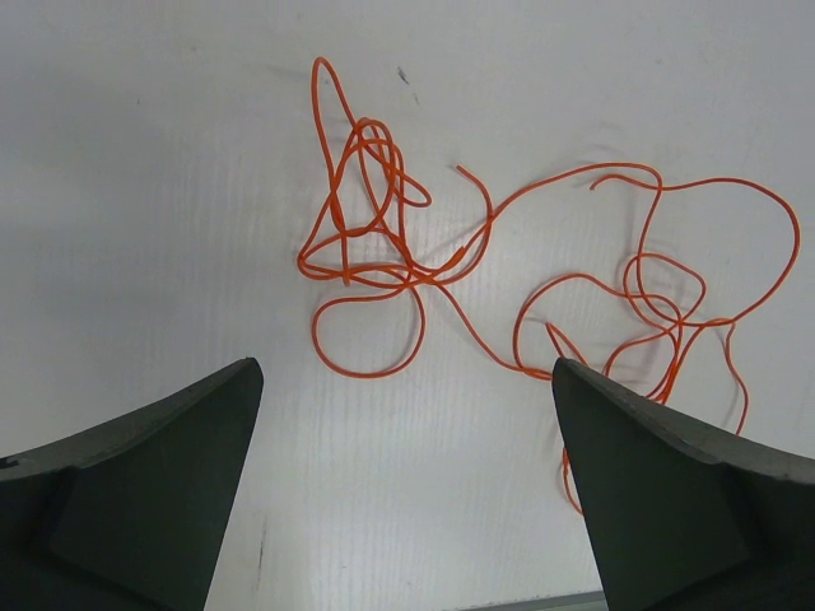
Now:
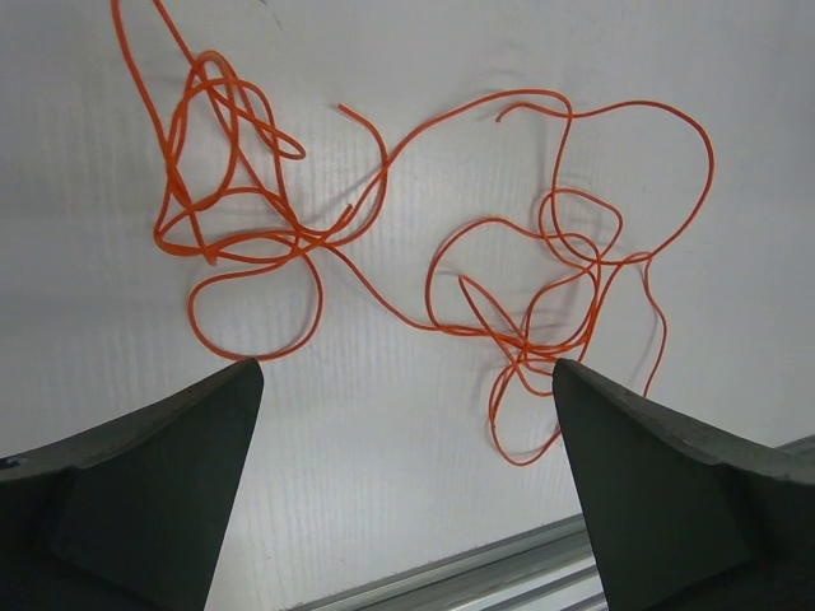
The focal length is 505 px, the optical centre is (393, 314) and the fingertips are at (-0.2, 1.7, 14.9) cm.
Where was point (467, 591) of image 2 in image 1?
out of view
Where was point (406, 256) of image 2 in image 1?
[499, 300]
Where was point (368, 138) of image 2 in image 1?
[478, 195]
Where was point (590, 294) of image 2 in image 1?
[669, 354]
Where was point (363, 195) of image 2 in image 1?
[469, 243]
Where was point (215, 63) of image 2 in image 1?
[371, 127]
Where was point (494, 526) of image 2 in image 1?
[558, 579]
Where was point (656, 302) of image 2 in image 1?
[737, 371]
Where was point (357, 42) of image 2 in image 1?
[477, 117]
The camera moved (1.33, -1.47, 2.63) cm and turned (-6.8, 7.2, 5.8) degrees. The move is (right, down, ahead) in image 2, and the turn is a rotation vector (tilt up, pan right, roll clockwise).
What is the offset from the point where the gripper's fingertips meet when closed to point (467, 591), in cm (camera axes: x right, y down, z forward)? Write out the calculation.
In image 1: out of view, so can't triangulate
Depth by eye ≈ 30.9 cm
Right of the camera ≈ 4.7 cm
Down from the camera ≈ 17.1 cm
From the fingertips = (right, down, depth) − fingertips = (4.7, 17.1, 30.9) − (-0.2, 1.7, 14.9) = (4.9, 15.4, 16.0) cm
Between the fingers? no
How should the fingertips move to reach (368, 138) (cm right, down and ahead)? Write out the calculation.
In image 1: (478, 195)
Lens distortion: small
With the camera's turn undone = (478, 195) rotated by (6.8, -7.2, -5.8) degrees = (400, 126)
Disparity in x = 400 − 368 = 32 px
Pixels from centre = 400 − 393 = 7 px
Depth = (focal length × move right − pixels from centre × move ahead) / disparity = (505 × 1.33 − 7 × 2.63) / 32 = (671.65 − 18.41) / 32 = 653.24 / 32 = 20.4 cm
Right of the camera = (x − centre x) × depth / focal length = (368 − 393) × 20.4 / 505 = -1.0 cm
Down from the camera = (y − centre y) × depth / focal length = (138 − 314) × 20.4 / 505 = -7.1 cm
From the fingertips = (right, down, depth) − fingertips = (-1.0, -7.1, 20.4) − (-0.2, 1.7, 14.9) = (-0.8, -8.8, 5.5) cm
Between the fingers? no
